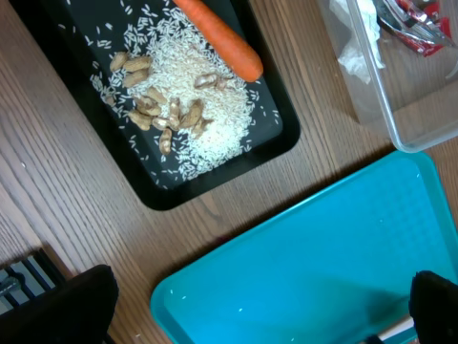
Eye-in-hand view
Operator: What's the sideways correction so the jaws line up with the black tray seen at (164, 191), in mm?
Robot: left 116 millimetres
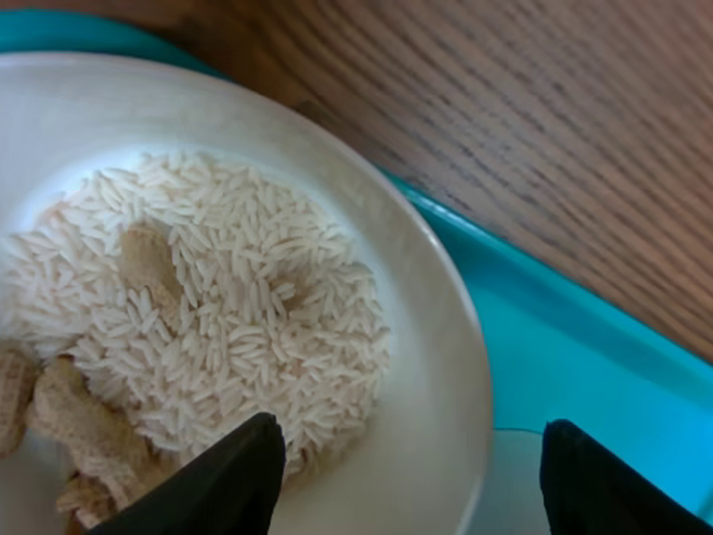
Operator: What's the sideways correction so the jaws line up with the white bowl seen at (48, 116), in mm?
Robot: left 71 millimetres
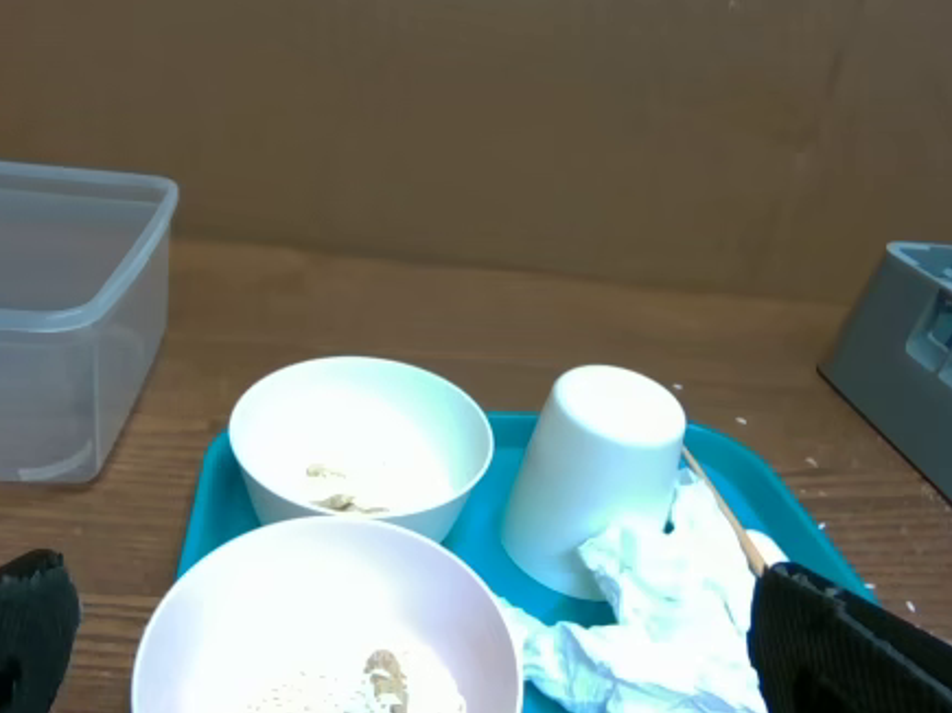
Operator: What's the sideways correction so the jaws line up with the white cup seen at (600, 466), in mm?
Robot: right 75 millimetres
